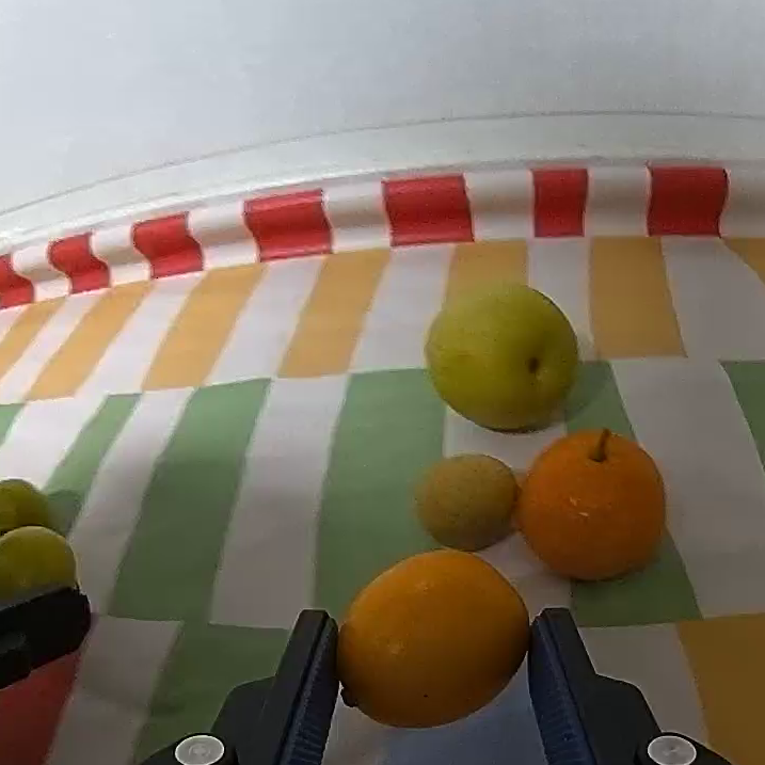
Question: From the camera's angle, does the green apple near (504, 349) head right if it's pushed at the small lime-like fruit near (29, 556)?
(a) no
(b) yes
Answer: a

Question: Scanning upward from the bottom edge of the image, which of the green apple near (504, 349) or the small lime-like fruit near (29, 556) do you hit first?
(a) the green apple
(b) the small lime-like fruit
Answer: b

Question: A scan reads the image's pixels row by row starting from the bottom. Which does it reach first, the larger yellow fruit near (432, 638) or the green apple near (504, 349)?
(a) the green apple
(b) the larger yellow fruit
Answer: b

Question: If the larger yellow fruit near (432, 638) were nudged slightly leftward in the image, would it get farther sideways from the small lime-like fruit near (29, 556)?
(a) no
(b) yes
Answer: a

